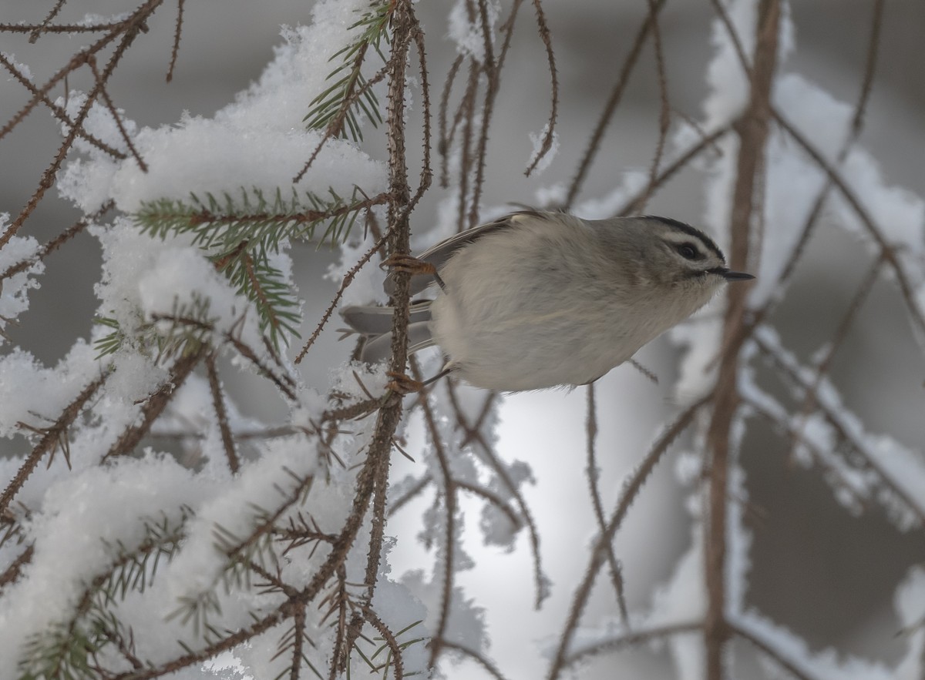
How far does the camera sit from the small bird perched?
A. 30.3 centimeters
B. 17.4 centimeters
A

How far is the conifer sprig @ [256, 239] from where the picture was taken?
A. 22.2 centimeters
B. 10.3 centimeters
C. 47.9 centimeters
D. 103.3 centimeters
A

closest to cam between the vertical branch @ [221, 414] and the spot at pixel [711, 407]?
A. the spot at pixel [711, 407]
B. the vertical branch @ [221, 414]
B

is the spot at pixel [321, 221] nearer to camera compared to the spot at pixel [381, 303]
A. No
B. Yes
B

need distance the small bird perched @ [549, 296] to the conifer sprig @ [256, 239]
A. 10.0 centimeters
B. 16.8 centimeters
A

